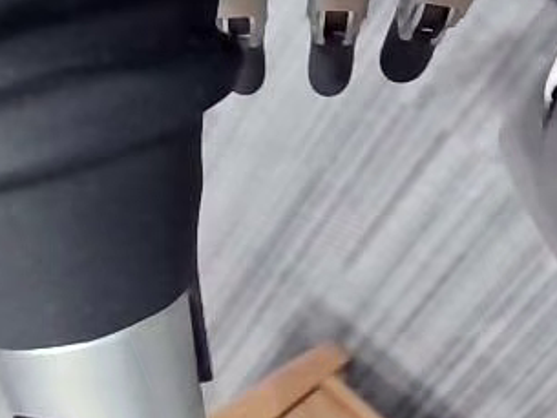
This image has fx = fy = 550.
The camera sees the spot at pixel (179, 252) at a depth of 6 centimeters.
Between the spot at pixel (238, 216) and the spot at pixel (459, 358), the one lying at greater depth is the spot at pixel (238, 216).
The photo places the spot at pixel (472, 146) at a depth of 58 centimeters.
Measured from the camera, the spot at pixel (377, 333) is 61 centimeters away.
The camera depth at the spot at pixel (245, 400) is 47 centimeters.
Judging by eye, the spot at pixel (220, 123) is 69 centimeters from the camera.
